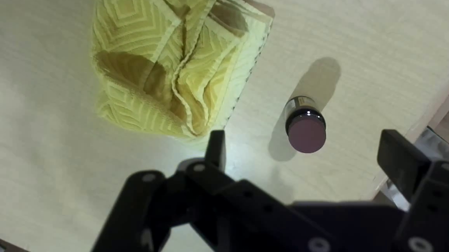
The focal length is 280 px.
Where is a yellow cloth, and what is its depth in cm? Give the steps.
Location: (180, 34)
Edges: (92, 34), (251, 67)
Size in pixels = sqrt((251 - 92)**2 + (67 - 34)**2) = 162 px
Actual size ~ 18.3 cm
Depth = focal length * actual size / size in pixels = 280 * 18.3 / 162 = 31.6 cm
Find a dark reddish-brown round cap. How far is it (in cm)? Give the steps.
Location: (306, 128)
Edges: (288, 134), (325, 134)
Size in pixels = 325 - 288 = 37 px
Actual size ~ 3.9 cm
Depth = focal length * actual size / size in pixels = 280 * 3.9 / 37 = 29.5 cm
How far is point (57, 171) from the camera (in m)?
0.45
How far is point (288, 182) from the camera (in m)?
0.42
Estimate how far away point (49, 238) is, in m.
0.49
